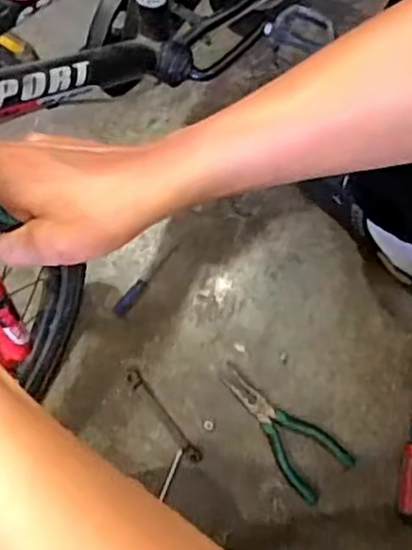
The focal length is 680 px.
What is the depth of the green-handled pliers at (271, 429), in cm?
85.7
